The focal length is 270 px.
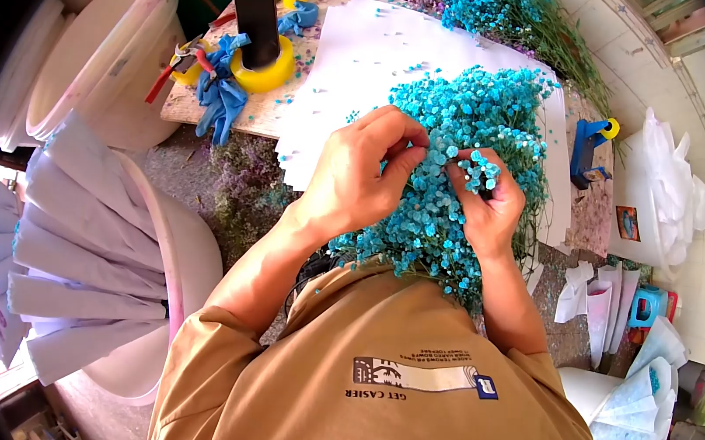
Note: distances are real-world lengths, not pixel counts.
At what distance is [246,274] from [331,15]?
571 millimetres

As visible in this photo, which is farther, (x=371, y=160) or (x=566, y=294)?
(x=566, y=294)

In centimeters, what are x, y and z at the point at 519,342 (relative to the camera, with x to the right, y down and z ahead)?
(24.0, 17.5, 30.5)

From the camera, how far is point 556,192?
48.3cm

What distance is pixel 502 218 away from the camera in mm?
245

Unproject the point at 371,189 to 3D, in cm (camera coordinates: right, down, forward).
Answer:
(1.4, -2.3, 20.4)

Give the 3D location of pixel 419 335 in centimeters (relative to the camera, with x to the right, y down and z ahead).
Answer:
(7.0, 12.2, 26.2)

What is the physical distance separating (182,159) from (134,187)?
62.8 cm

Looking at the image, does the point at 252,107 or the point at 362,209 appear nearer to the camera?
the point at 362,209

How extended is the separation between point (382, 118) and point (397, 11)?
52.7cm

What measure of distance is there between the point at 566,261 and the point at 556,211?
1.109 m

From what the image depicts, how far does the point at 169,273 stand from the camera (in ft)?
1.553

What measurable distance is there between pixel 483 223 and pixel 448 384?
16.1 centimetres

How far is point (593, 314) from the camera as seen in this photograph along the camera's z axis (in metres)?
1.108

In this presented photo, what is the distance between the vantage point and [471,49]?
48.8 centimetres

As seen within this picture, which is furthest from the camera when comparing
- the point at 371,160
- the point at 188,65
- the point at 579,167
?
the point at 579,167

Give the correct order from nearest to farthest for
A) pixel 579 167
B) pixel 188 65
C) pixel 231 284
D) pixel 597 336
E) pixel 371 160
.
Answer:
pixel 371 160, pixel 231 284, pixel 188 65, pixel 579 167, pixel 597 336

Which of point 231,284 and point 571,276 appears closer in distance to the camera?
point 231,284

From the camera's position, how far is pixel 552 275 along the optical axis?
46.41 inches

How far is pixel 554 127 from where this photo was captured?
503mm

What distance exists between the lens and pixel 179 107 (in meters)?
0.472

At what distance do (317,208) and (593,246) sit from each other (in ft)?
2.431

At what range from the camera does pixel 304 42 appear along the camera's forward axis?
0.492m
